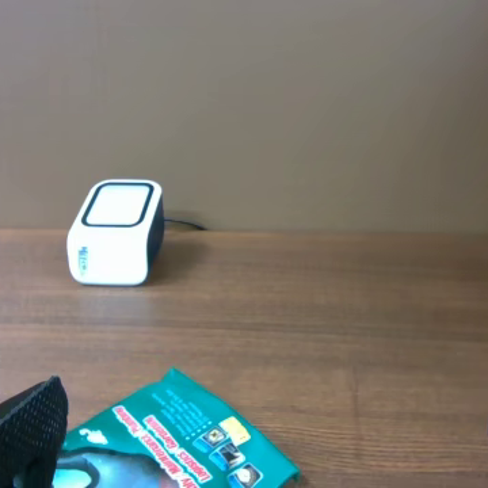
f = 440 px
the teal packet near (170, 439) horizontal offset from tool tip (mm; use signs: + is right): -71
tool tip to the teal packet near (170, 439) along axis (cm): 13.2
